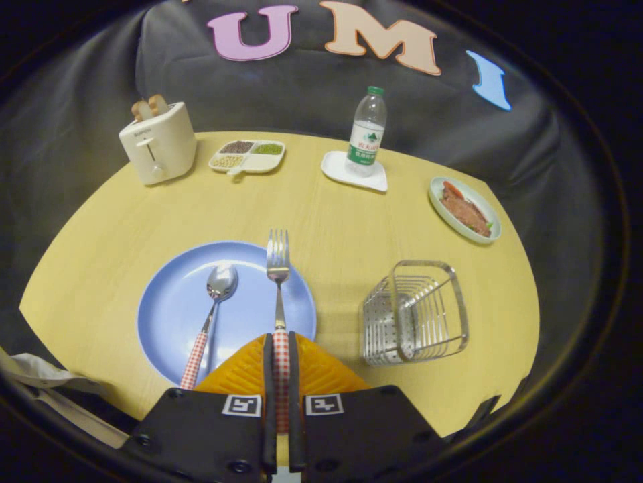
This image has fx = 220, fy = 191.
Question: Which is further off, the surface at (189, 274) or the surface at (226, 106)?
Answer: The surface at (226, 106).

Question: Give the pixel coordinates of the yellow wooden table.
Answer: (332, 221)

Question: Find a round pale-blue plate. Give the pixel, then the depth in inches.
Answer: (165, 315), 8 inches

